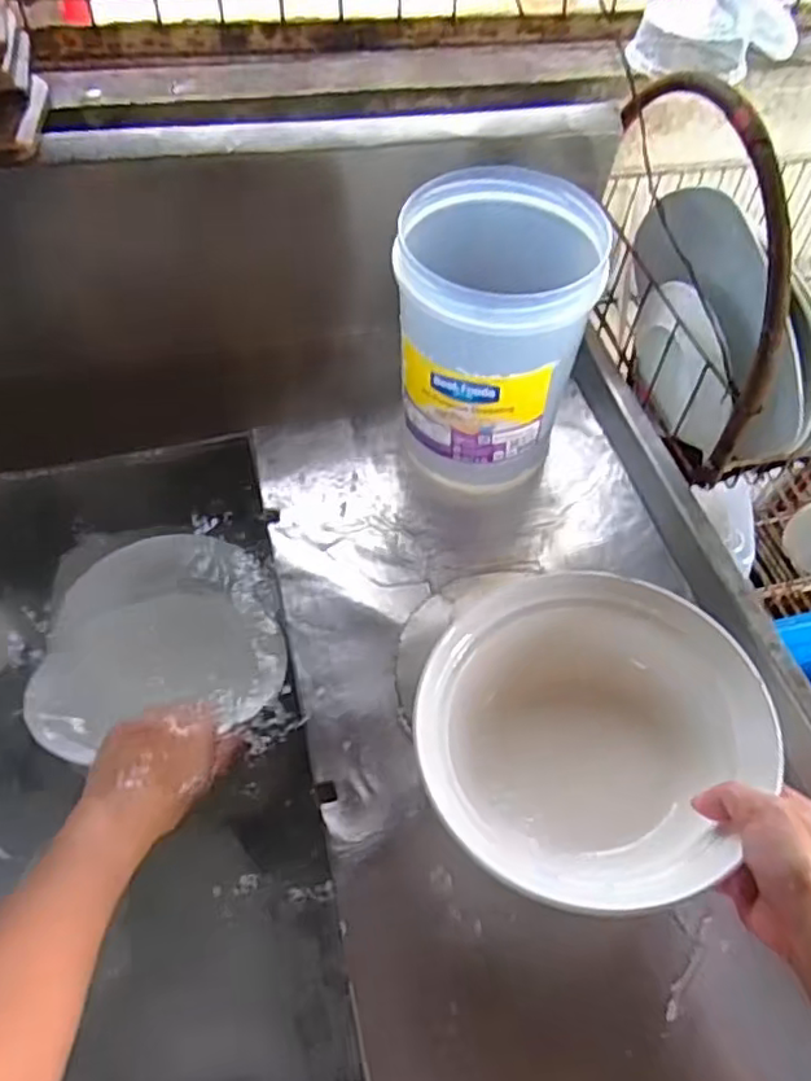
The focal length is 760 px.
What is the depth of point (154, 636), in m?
0.609
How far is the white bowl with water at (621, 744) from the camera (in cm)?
52.1
